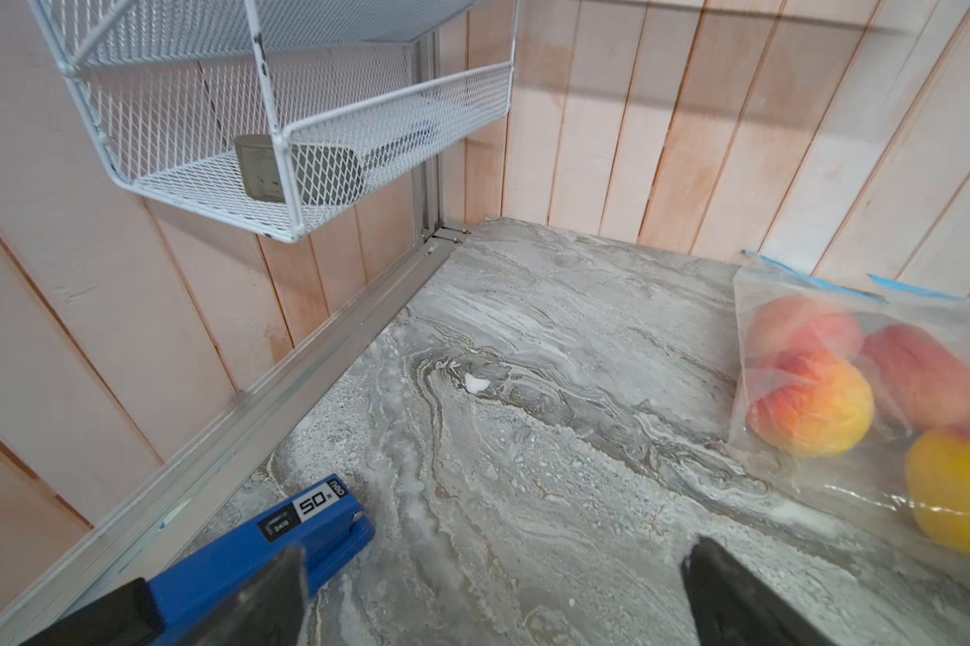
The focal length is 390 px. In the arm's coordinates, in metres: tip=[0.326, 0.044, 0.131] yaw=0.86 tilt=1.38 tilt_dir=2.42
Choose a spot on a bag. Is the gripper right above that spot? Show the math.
Bag: at (896, 425)
Spot straight below the gripper: below the image
Gap right in the image ≈ 0.246 m
Gap up in the image ≈ 0.109 m
Image right, in the arm's axes = (cos(yaw), sin(yaw)) = (cos(0.86), sin(0.86)) = (0.652, 0.758)
Image up, in the arm's axes = (-sin(yaw), cos(yaw)) = (-0.758, 0.652)
Move = gap right × image right + gap up × image up = 0.246 × (0.652, 0.758) + 0.109 × (-0.758, 0.652) = (0.078, 0.258) m
Goal = tip + move = (0.326, 0.044) + (0.078, 0.258) = (0.404, 0.302) m
Length of the move = √(0.078² + 0.258²) = 0.270 m
Lined up (within 0.02 m)? 0.270 ≥ 0.02, so no
